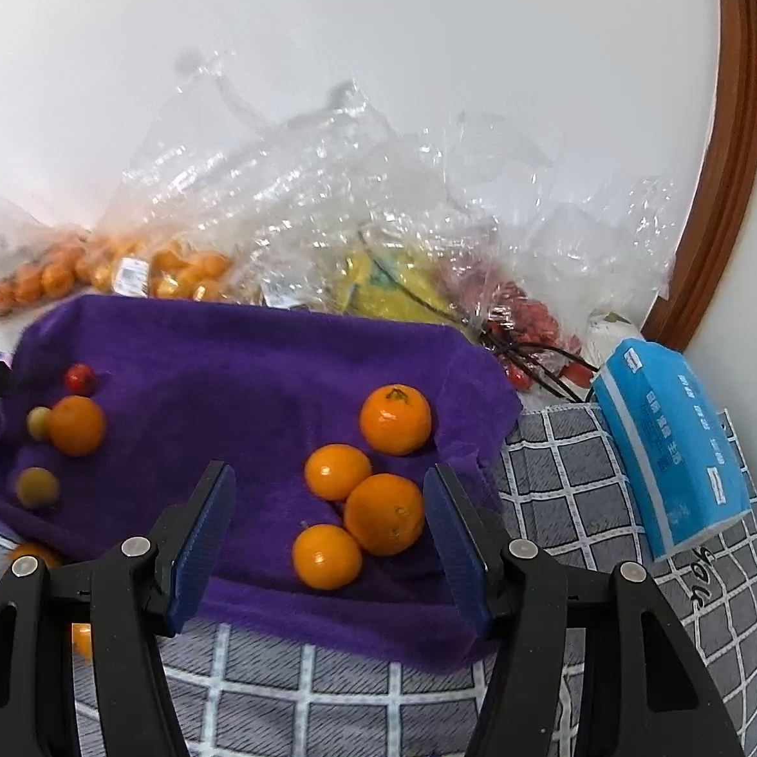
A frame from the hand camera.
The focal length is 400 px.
Which sits further from the lens, the large orange near column 327, row 557 or the round orange near column 394, row 420? -> The round orange.
Any idea how wide the round orange near column 394, row 420 is, in cm? -> 4.3 cm.
